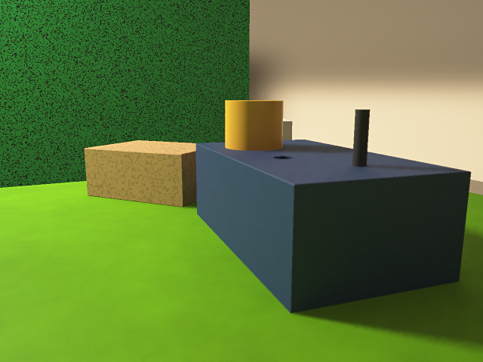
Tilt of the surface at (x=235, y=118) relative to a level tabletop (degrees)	90
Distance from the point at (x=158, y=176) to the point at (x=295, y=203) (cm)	24.9
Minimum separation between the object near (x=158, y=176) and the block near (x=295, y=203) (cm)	2.9
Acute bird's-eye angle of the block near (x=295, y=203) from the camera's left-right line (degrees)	70
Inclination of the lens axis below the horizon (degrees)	11
